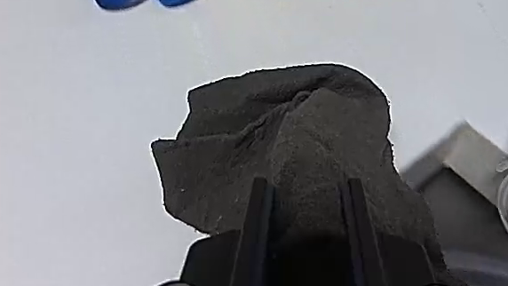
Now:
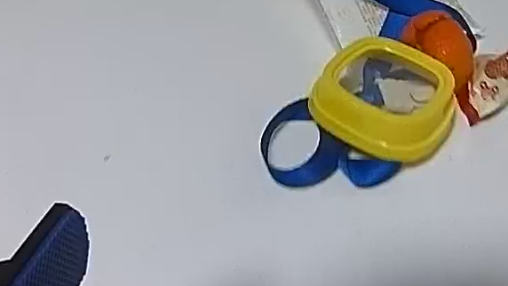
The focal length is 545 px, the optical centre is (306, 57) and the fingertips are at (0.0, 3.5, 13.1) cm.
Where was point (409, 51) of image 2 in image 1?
out of view
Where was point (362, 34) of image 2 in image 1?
out of view
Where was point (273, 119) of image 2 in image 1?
out of view
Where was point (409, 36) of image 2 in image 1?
out of view
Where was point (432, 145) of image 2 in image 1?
out of view
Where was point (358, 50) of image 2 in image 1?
out of view
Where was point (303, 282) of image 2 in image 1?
[115, 75]
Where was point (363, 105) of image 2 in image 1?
out of view
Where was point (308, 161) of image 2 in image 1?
out of view
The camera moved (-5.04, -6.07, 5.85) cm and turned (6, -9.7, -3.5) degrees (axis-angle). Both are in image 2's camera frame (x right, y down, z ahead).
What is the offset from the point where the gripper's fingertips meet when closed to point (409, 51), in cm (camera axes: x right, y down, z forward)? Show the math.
Same point in image 1: out of view, so can't triangulate
Depth by eye ≈ 28.9 cm
Right of the camera = (x - centre x) × depth / focal length = (409 - 306) × 28.9 / 545 = 5.5 cm
Down from the camera = (y - centre y) × depth / focal length = (51 - 57) × 28.9 / 545 = -0.3 cm
From the fingertips = (right, down, depth) - fingertips = (5.5, -0.3, 28.9) - (0.0, 3.5, 13.1) = (5.5, -3.8, 15.8) cm
Between the fingers? no
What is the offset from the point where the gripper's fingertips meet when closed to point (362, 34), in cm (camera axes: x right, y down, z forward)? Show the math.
Same point in image 1: out of view, so can't triangulate
Depth by eye ≈ 31.9 cm
Right of the camera = (x - centre x) × depth / focal length = (362 - 306) × 31.9 / 545 = 3.3 cm
Down from the camera = (y - centre y) × depth / focal length = (34 - 57) × 31.9 / 545 = -1.3 cm
From the fingertips = (right, down, depth) - fingertips = (3.3, -1.3, 31.9) - (0.0, 3.5, 13.1) = (3.3, -4.8, 18.8) cm
Between the fingers? no
